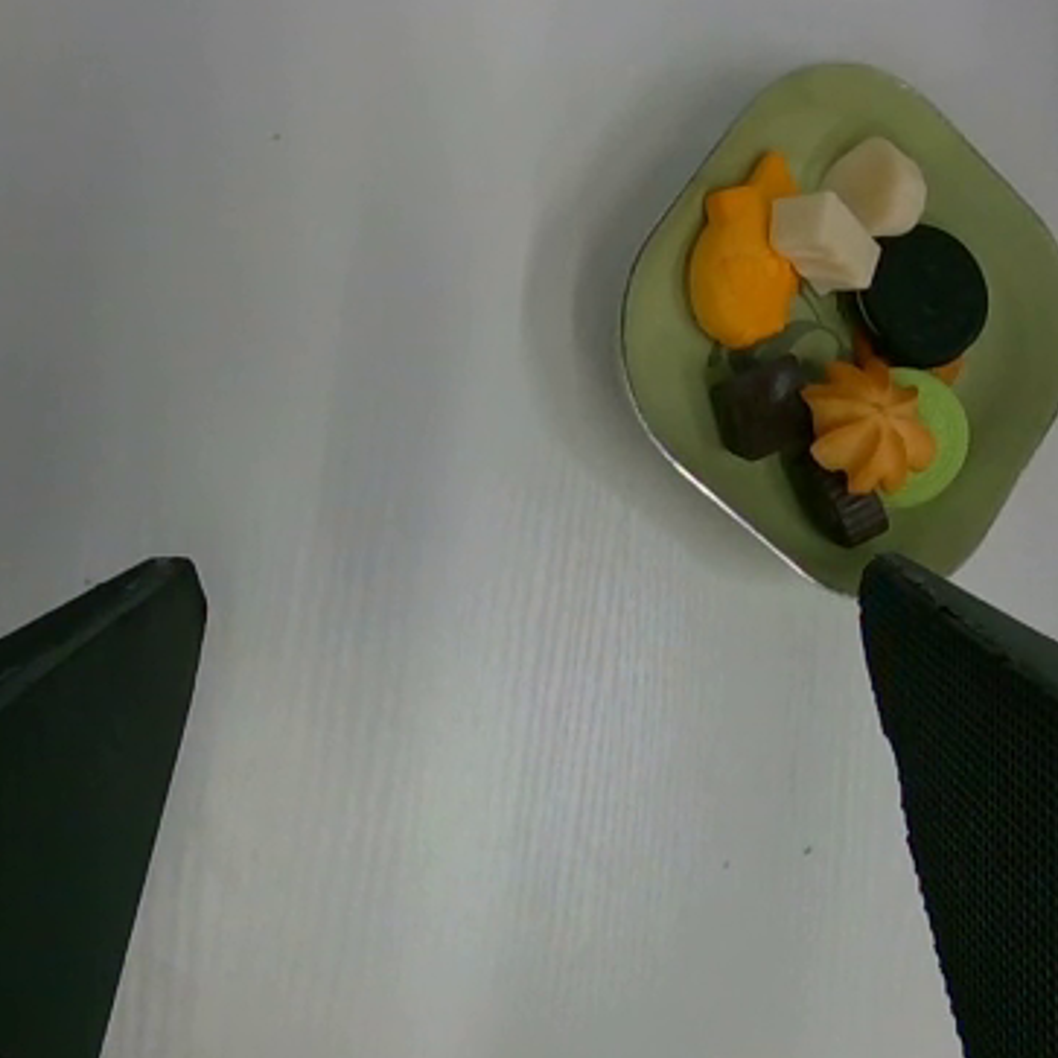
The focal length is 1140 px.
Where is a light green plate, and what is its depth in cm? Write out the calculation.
Position in the image: (811, 115)
Opposite edges: (679, 196), (1028, 460)
Span in the image = √((1028 - 679)² + (460 - 196)²) = 438 px
Actual span ≈ 13.9 cm
Distance = focal length · actual span / span in the image = 1140 · 13.9 / 438 = 36.2 cm
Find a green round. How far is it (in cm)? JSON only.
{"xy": [942, 415], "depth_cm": 35.9}
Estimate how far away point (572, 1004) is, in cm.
33.3
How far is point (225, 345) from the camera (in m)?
0.31
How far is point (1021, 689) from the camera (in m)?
0.10
